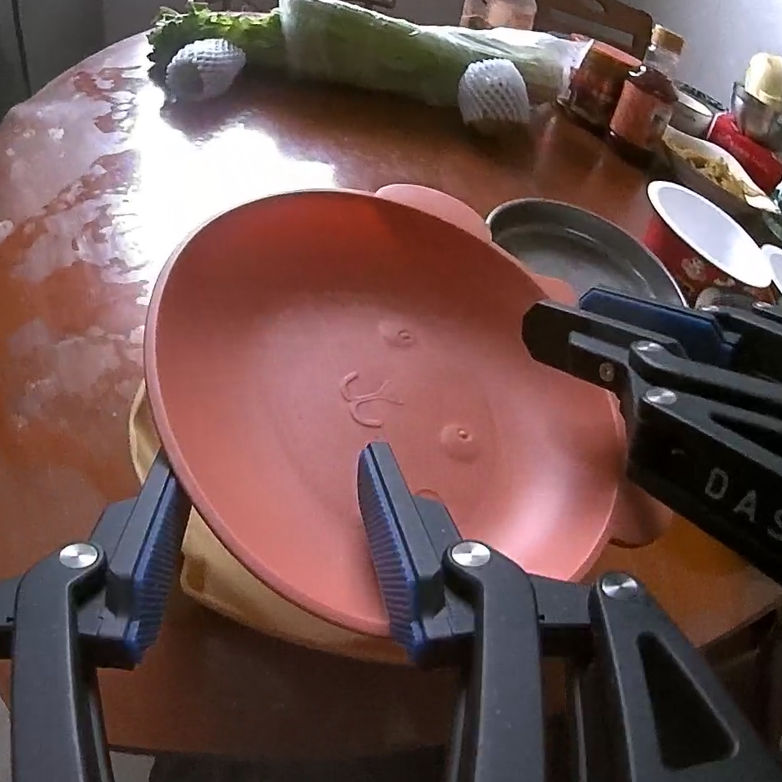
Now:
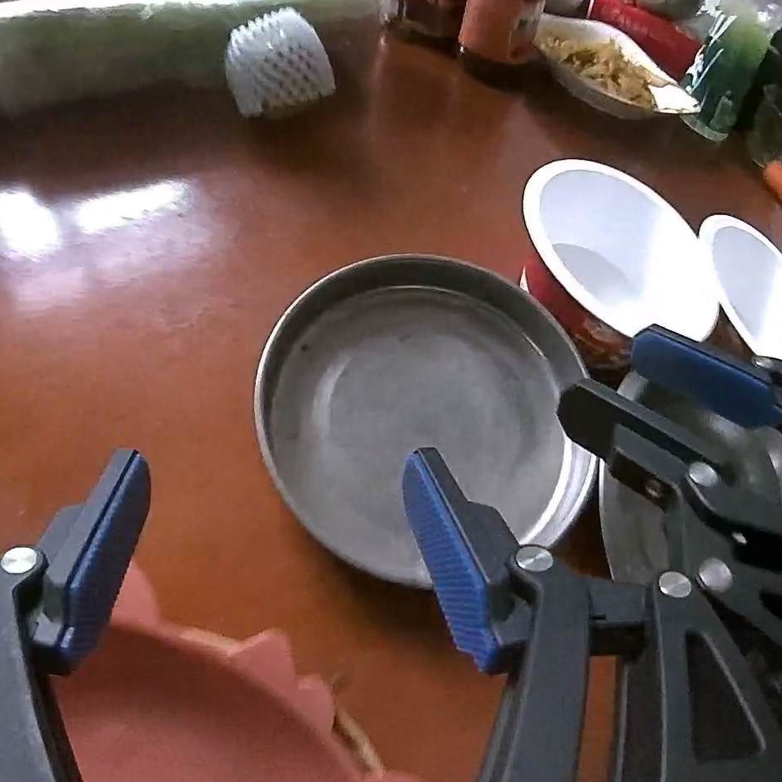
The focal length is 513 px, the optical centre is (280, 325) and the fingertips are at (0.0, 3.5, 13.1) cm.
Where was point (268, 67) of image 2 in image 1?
[492, 91]
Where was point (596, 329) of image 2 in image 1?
[690, 266]
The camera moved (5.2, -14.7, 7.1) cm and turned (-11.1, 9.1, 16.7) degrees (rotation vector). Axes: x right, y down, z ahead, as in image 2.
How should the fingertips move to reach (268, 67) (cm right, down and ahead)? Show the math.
Same point in image 1: (492, 91)
Lens distortion: too large to triangulate
Depth ~ 26.4 cm
Right of the camera ~ -0.6 cm
Down from the camera ~ -14.6 cm
From the fingertips = (right, down, depth) - fingertips = (-0.6, -14.6, 26.4) - (0.0, 3.5, 13.1) = (-0.6, -18.1, 13.3) cm
Would the fingertips close on that exact spot? no
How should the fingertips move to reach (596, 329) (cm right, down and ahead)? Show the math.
Same point in image 1: (690, 266)
Lens distortion: too large to triangulate
Depth ~ 18.1 cm
Right of the camera ~ 12.9 cm
Down from the camera ~ 0.2 cm
From the fingertips = (right, down, depth) - fingertips = (12.9, 0.2, 18.1) - (0.0, 3.5, 13.1) = (12.9, -3.3, 5.0) cm
Would the fingertips close on that exact spot? no
